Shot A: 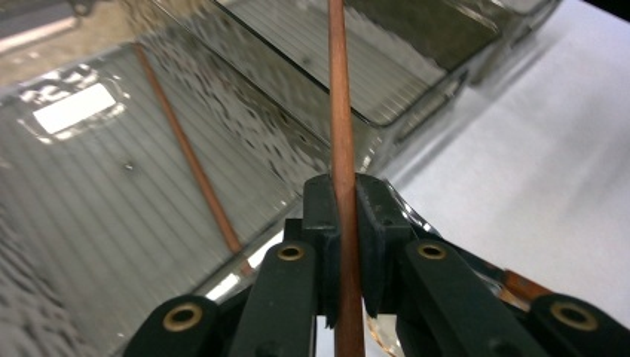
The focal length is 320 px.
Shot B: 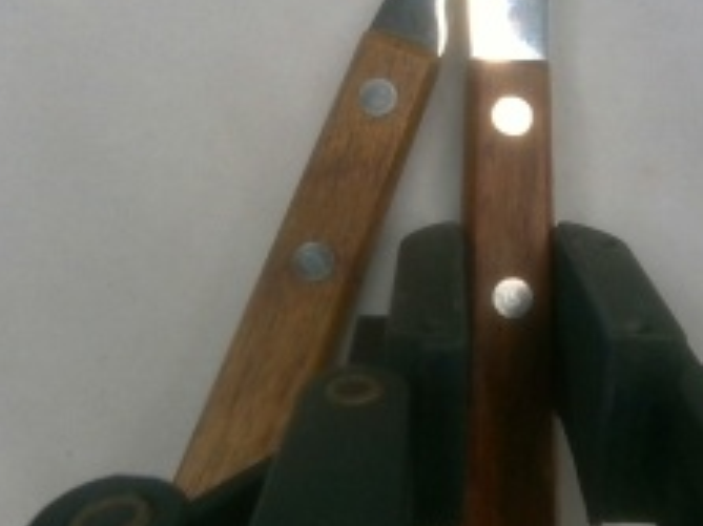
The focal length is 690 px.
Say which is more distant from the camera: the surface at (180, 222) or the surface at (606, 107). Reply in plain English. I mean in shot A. The more distant is the surface at (606, 107).
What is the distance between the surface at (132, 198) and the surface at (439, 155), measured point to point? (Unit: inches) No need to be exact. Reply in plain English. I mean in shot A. About 9 in apart.
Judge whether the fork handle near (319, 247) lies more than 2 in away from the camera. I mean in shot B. yes
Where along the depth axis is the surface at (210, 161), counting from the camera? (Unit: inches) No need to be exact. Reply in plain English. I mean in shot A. I'd estimate 10 in.
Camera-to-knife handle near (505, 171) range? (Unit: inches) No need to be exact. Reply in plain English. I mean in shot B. 3 in.
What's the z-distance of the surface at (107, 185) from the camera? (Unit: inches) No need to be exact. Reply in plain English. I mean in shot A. It's 9 in away.
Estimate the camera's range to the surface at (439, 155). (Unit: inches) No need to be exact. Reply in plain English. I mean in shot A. Roughly 11 in.
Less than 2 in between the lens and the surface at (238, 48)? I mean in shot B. no
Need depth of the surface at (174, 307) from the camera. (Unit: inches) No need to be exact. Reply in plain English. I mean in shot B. Around 5 in.
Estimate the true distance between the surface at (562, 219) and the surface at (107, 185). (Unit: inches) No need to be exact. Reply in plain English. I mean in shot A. 13 in or so.
